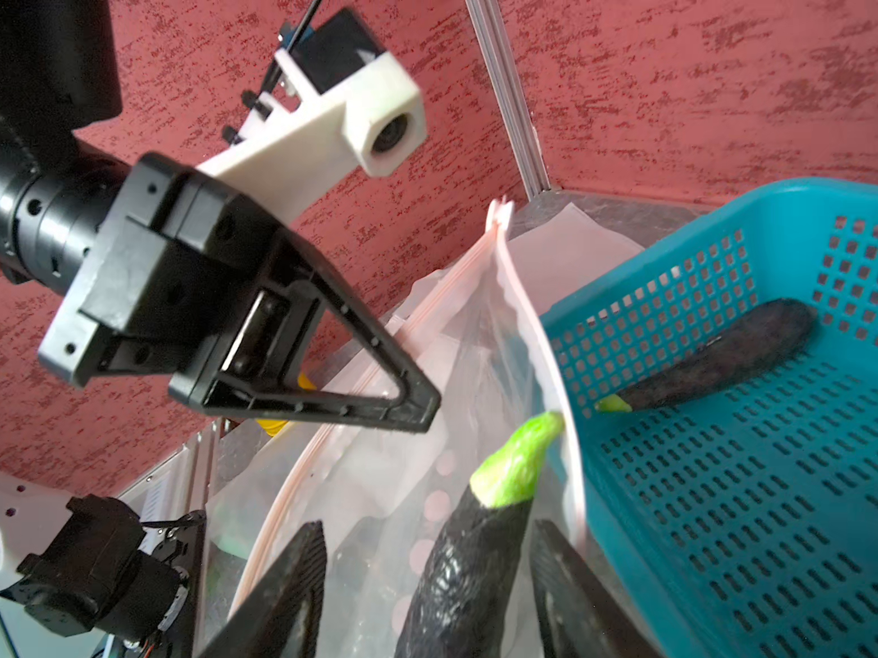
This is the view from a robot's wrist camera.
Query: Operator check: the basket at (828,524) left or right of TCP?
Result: Right
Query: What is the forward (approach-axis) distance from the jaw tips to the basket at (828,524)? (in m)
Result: 0.088 m
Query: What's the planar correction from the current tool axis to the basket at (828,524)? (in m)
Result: Right 0.231 m and down 0.104 m
